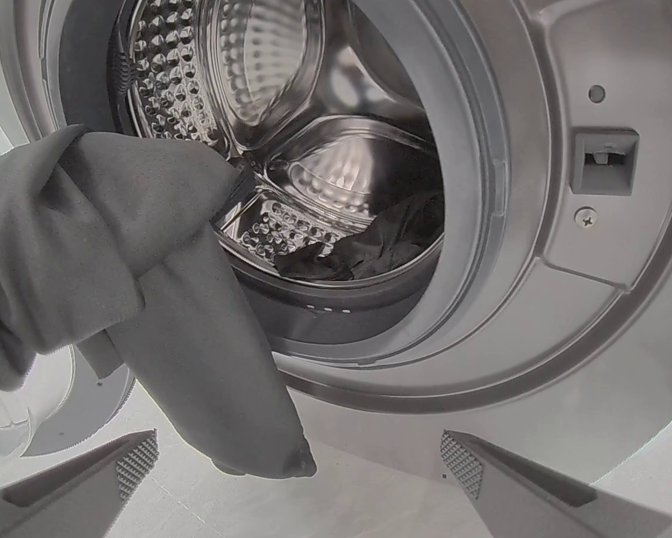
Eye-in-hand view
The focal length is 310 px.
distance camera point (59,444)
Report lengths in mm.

Roughly 290 millimeters.

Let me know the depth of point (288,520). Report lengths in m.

Roughly 0.388 meters.

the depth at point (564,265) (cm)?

Roughly 10.7 centimeters.

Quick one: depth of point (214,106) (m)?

Roughly 0.442 meters.

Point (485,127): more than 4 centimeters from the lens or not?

Yes.

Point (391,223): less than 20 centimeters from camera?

No.

